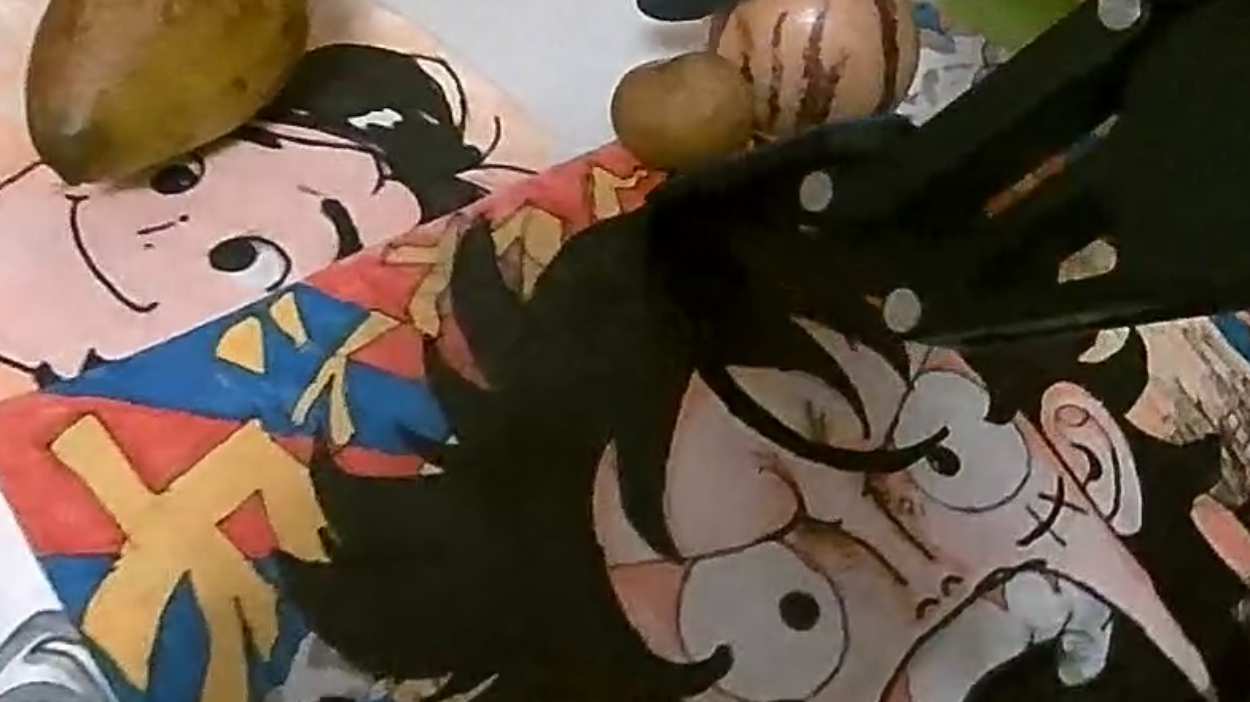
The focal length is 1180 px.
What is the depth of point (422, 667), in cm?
17.9
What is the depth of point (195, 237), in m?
0.227
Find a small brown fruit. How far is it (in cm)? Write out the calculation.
Location: (677, 113)
Edge pixels: (615, 130), (750, 93)
Size in pixels = sqrt((750 - 615)^2 + (130 - 93)^2) = 140 px
True size ≈ 3.0 cm
Depth = focal length * true size / size in pixels = 1180 * 3.0 / 140 = 25.3 cm
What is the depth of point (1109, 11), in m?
0.151
